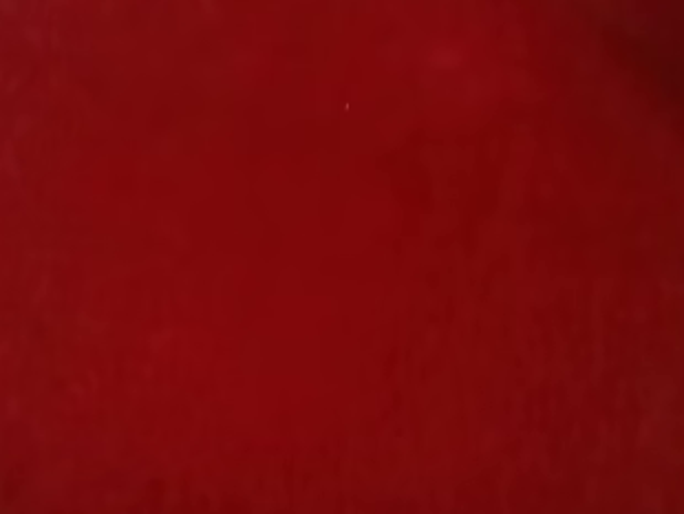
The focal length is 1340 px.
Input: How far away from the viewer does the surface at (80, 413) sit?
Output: The surface at (80, 413) sits about 39 centimeters away.
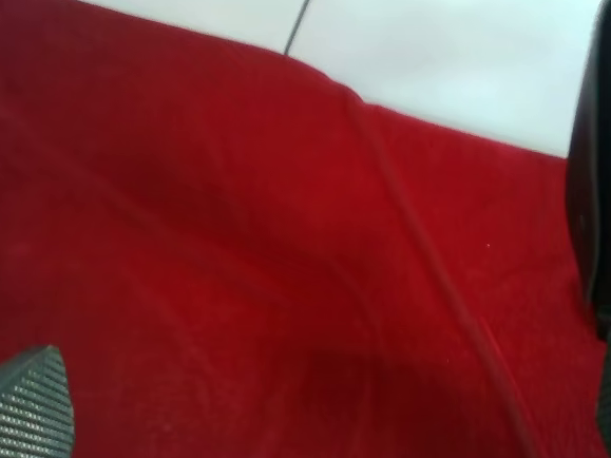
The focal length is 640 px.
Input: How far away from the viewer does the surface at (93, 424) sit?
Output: The surface at (93, 424) sits about 34 centimeters away.
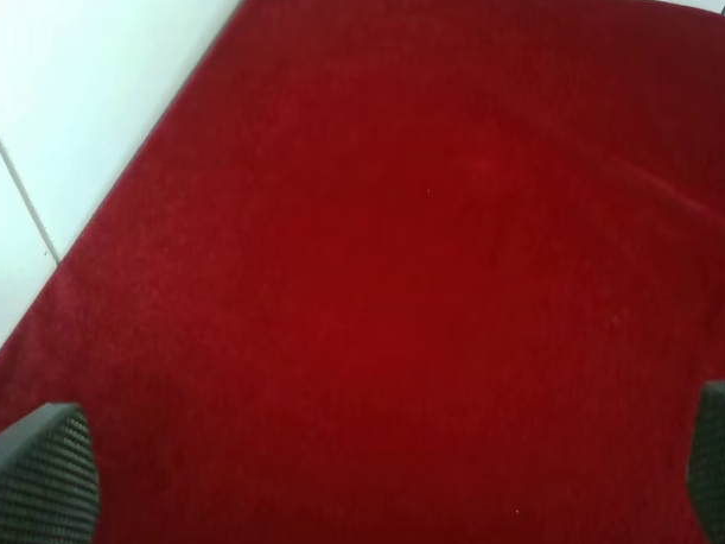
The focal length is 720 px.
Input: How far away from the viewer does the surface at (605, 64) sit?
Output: The surface at (605, 64) sits about 55 centimeters away.
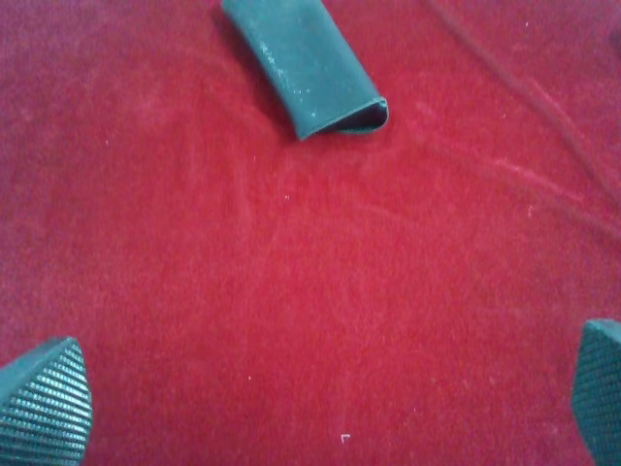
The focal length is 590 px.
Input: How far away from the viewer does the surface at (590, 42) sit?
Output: The surface at (590, 42) sits about 54 centimeters away.
